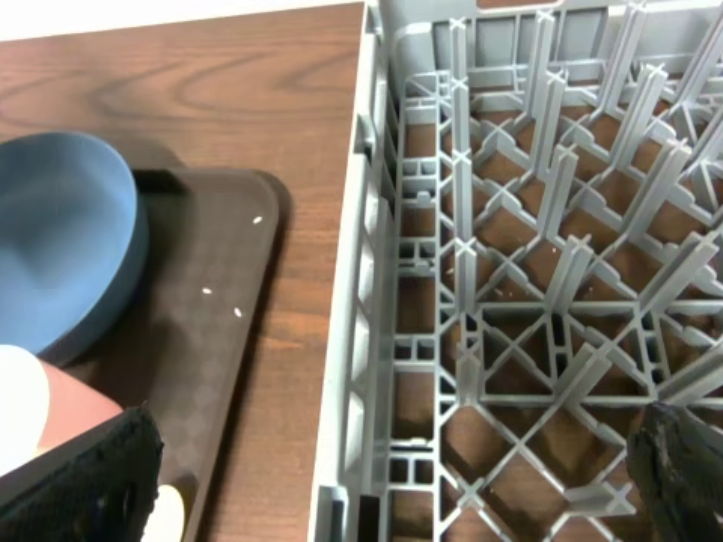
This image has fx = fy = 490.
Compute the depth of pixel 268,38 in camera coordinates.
468 mm
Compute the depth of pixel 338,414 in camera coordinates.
195 mm
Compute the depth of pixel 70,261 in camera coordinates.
383 mm
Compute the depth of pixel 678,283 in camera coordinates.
236 mm
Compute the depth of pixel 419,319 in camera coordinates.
304 mm
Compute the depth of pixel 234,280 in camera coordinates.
351 mm
